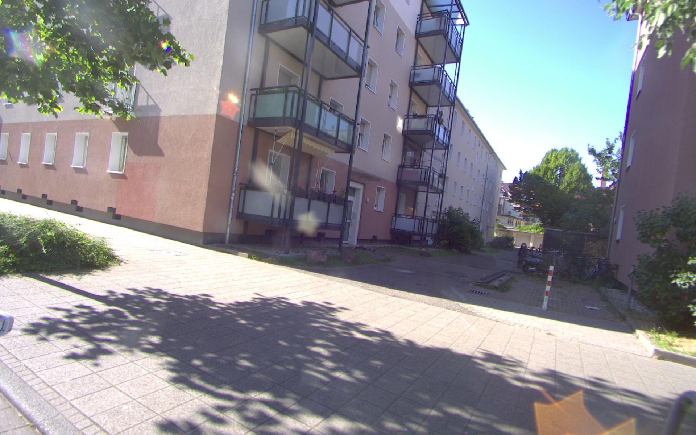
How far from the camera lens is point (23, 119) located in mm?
17233

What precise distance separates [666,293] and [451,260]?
38.4 feet

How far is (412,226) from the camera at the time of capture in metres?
20.7

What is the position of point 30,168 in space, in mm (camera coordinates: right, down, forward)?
(-14832, -2655, 16610)

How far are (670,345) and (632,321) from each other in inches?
56.8

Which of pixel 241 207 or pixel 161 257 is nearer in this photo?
pixel 161 257

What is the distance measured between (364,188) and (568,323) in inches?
491

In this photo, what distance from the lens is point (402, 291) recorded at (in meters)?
8.02

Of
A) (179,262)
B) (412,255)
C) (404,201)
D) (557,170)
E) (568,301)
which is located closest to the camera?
(179,262)

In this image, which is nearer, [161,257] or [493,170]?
[161,257]

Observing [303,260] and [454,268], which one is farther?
[454,268]

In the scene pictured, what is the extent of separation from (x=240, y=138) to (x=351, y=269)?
505 cm

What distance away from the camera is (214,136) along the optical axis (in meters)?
10.2

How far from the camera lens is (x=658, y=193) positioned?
358 inches

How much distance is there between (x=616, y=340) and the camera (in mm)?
5910

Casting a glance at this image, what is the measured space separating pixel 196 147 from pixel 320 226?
443 cm

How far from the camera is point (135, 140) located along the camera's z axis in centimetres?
1218

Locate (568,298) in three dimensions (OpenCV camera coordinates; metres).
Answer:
(6.09, 1.89, 9.93)

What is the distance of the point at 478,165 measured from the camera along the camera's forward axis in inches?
1638

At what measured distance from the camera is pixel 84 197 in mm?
13800

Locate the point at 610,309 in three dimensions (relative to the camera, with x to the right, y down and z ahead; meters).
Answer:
(6.44, 1.94, 8.84)

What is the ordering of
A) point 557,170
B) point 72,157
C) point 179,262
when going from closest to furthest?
1. point 179,262
2. point 72,157
3. point 557,170

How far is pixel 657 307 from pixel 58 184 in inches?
797
